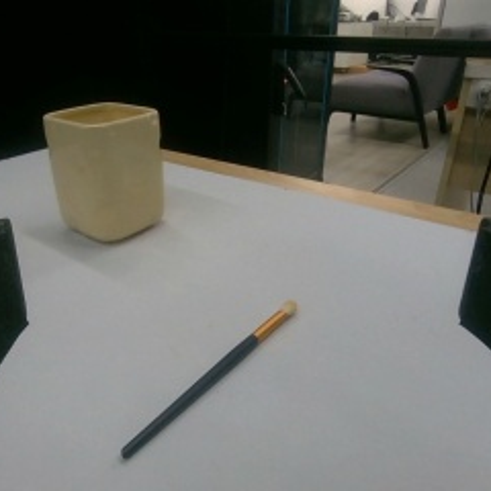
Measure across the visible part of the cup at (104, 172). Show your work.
True size: about 9.7 cm
Edges: (55, 180), (160, 163)
Size in pixels = sqrt((160 - 55)^2 + (180 - 163)^2) = 106 px
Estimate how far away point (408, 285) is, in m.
0.344
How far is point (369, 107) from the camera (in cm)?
334.1
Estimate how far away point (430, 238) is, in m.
0.414
